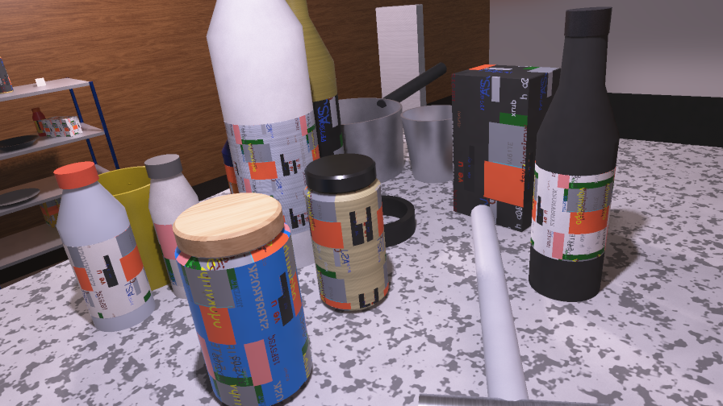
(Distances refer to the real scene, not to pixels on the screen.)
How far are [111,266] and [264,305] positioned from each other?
187mm

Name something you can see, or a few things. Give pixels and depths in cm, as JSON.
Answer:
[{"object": "bottle", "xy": [575, 167], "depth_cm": 36.2}, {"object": "box", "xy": [499, 138], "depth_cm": 50.7}, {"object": "cup", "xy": [429, 142], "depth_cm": 64.8}]

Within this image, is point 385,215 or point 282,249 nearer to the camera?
point 282,249

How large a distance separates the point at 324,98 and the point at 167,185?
0.199m

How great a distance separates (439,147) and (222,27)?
0.335m

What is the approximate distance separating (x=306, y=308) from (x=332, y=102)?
0.239 m

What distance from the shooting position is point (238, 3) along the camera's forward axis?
408 mm

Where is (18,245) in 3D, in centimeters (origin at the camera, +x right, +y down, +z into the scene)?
(-144.6, 17.9, 203.5)

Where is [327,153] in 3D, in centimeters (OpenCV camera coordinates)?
(-4.0, -5.8, 56.1)

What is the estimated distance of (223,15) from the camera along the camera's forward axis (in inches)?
16.25

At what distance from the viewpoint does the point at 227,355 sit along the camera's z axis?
0.309 m

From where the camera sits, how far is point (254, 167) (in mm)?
456

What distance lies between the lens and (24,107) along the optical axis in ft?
7.908

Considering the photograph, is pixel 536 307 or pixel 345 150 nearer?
pixel 536 307

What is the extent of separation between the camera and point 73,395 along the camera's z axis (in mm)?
361

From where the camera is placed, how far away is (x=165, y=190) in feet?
1.403

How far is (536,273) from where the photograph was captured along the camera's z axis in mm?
422
